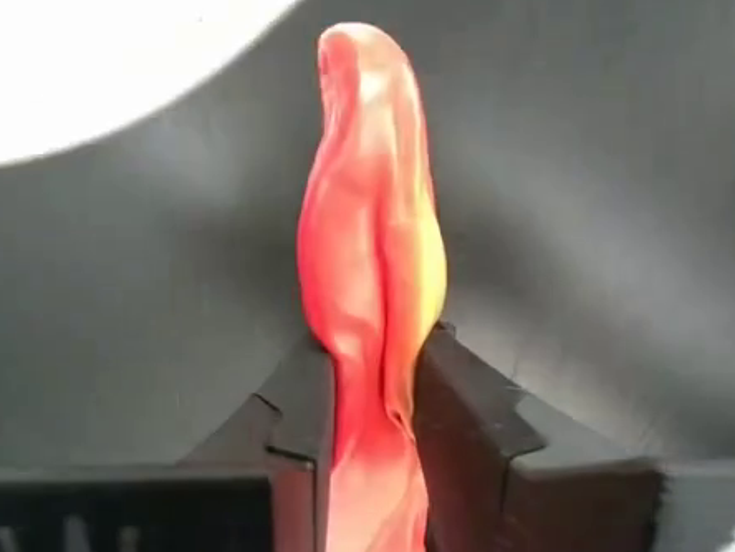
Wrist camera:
what's the real distance the spot at <618, 237> to the spot at <260, 411> Answer: around 13.8 cm
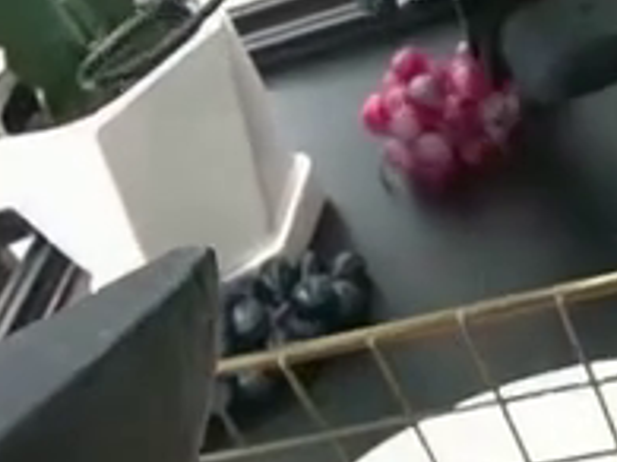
what's the real distance the spot at <590, 428> to the spot at <333, 406> Answer: around 12.3 cm
